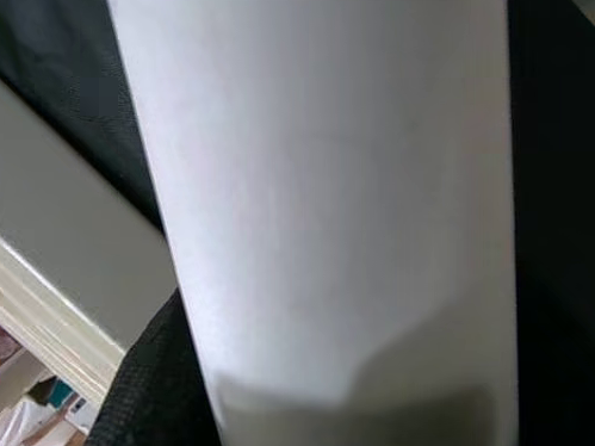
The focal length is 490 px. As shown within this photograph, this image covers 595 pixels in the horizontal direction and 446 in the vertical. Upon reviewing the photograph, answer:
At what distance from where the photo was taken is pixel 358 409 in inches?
2.18

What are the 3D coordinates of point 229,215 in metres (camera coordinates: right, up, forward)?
(-0.007, 0.001, 0.053)

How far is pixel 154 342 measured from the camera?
0.218 ft

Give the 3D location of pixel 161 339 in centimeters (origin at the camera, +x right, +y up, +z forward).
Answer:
(-1.8, -1.6, 6.6)

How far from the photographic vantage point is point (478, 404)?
56mm

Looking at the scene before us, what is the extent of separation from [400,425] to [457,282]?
0.059ft

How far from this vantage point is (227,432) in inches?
2.42

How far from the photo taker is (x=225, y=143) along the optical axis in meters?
0.05

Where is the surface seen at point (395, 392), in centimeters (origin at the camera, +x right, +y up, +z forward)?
(1.1, -1.9, 5.5)

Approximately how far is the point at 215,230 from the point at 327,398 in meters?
0.02

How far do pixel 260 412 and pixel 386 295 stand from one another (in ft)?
0.07

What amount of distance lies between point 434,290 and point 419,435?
1.8 cm

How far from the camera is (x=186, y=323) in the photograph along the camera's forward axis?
0.07 m

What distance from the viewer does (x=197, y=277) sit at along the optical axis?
0.06 meters

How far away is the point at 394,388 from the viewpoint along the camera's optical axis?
55 mm

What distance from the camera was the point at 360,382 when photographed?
0.06m
